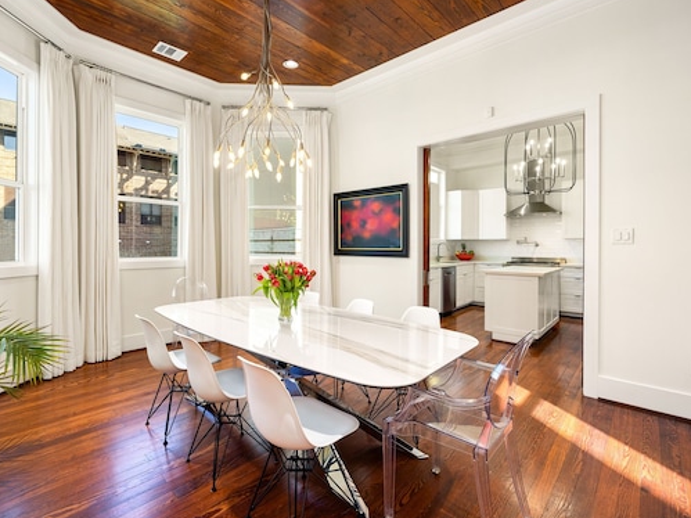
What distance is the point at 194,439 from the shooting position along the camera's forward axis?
85.5 inches

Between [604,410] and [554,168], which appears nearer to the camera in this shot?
[604,410]

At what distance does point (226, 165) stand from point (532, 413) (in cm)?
395

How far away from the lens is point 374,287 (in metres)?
4.48

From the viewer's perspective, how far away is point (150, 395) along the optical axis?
284 centimetres

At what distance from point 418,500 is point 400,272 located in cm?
262

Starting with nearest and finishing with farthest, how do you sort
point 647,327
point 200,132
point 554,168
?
point 647,327 < point 200,132 < point 554,168

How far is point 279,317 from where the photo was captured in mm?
2440

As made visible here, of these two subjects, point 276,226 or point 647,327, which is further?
point 276,226

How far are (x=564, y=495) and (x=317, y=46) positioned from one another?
149 inches

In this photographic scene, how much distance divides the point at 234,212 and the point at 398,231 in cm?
197

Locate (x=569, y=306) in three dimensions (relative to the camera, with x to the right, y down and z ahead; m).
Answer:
(3.57, 0.75, 6.33)

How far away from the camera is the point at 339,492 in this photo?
1.76m

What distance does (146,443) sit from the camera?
2.17 m

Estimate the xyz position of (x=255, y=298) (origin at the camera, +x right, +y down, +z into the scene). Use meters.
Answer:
(-0.81, 0.35, 3.30)

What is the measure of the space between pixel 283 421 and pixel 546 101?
313 cm

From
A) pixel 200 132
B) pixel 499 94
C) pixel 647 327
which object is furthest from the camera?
pixel 200 132

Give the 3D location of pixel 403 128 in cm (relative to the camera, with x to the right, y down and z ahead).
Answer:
(62, -143, 410)

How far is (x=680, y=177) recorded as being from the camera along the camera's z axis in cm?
263

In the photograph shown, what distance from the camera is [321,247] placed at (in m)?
4.71

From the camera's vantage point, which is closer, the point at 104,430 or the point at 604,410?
the point at 104,430

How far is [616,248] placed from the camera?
9.41 ft

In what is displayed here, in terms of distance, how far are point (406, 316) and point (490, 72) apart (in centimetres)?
237
